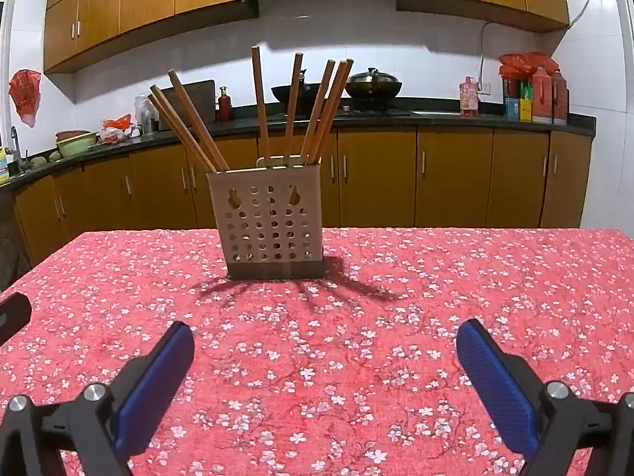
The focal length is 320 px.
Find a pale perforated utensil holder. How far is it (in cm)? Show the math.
Position in the image: (271, 238)
Edge pixels: (217, 226), (321, 220)
Span in the image = sqrt((321 - 217)^2 + (226 - 220)^2) = 104 px
Actual span ≈ 12.7 cm
Depth = focal length * actual span / span in the image = 320 * 12.7 / 104 = 39.1 cm
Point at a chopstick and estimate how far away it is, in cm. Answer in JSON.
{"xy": [207, 144], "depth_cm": 32.3}
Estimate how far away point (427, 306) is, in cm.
33.0
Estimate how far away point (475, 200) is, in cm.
153.1
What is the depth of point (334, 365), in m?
0.261
